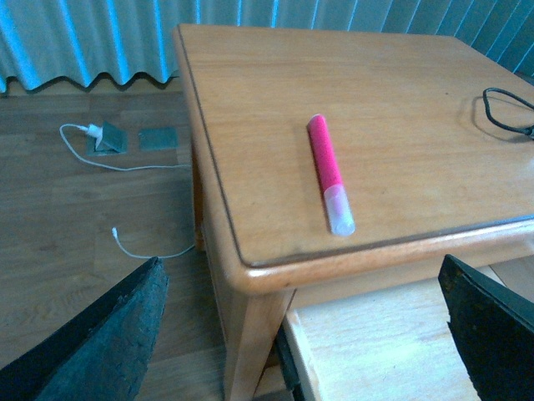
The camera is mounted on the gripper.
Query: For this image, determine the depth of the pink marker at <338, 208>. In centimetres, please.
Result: 23.9 centimetres
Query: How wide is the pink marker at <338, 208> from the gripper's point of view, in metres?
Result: 0.016 metres
